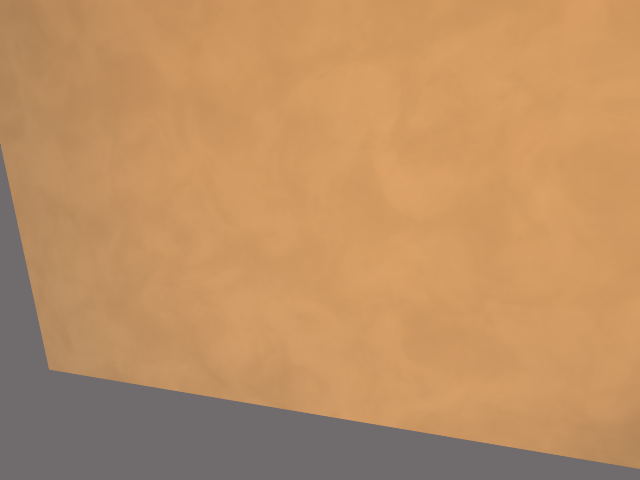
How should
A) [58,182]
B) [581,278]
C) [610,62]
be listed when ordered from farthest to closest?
[58,182]
[581,278]
[610,62]

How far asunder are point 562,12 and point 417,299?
4.113ft

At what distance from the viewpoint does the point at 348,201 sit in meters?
1.612

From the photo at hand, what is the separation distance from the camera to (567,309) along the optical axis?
143.6cm

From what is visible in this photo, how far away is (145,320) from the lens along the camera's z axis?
2.124m

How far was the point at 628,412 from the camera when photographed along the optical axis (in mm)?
1448

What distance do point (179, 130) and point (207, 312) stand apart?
3.355 ft

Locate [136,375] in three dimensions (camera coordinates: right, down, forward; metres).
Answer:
(-1.214, 0.897, 2.242)

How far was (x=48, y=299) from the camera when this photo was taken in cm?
233.9

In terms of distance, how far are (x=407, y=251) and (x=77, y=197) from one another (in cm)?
199.1

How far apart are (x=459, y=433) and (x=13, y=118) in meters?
3.142

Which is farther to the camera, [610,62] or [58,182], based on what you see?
[58,182]

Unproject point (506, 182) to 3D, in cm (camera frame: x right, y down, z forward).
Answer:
(77.5, -23.9, 140.8)

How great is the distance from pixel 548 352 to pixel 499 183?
2.554ft

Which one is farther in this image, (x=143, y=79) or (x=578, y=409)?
(x=143, y=79)

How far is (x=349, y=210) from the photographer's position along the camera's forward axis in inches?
63.73

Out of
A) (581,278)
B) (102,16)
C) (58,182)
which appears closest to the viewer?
(581,278)

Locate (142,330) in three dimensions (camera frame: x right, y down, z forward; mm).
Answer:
(-1125, 574, 2148)

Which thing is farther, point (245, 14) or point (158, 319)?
point (158, 319)

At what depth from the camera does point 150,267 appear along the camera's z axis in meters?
2.030

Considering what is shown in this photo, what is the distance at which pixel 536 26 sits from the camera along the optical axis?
1278 millimetres

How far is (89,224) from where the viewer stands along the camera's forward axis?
2.099 metres

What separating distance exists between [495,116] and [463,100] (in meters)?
0.143
